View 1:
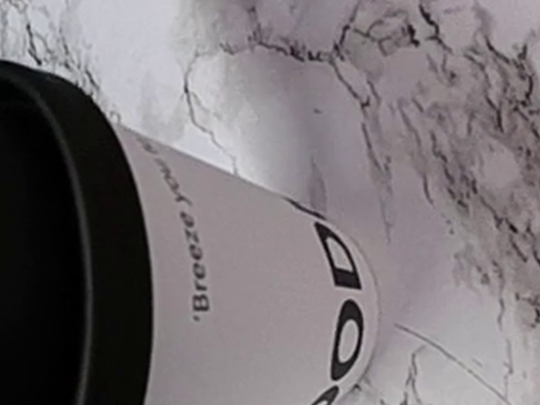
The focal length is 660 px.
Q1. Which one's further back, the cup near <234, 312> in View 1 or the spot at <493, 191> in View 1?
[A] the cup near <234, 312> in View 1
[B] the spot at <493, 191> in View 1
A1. B

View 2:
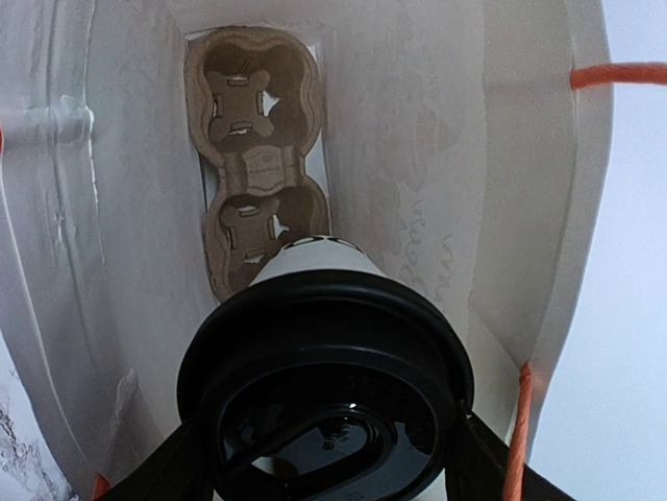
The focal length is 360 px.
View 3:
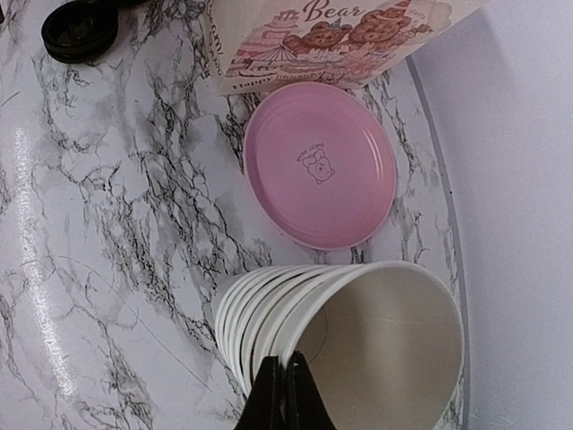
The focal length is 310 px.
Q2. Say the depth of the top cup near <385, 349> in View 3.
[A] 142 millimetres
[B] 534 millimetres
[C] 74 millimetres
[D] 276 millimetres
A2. A

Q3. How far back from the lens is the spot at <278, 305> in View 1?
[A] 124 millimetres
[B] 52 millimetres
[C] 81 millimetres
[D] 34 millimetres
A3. A

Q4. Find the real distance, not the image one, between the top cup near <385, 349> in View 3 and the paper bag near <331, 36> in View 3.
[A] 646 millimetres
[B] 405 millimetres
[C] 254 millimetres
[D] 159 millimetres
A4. C

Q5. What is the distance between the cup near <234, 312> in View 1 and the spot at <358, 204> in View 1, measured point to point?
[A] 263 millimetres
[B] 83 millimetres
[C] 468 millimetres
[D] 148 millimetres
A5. B

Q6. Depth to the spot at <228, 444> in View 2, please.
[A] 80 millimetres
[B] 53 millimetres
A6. A

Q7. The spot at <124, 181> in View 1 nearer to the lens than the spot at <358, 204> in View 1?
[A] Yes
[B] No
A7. A

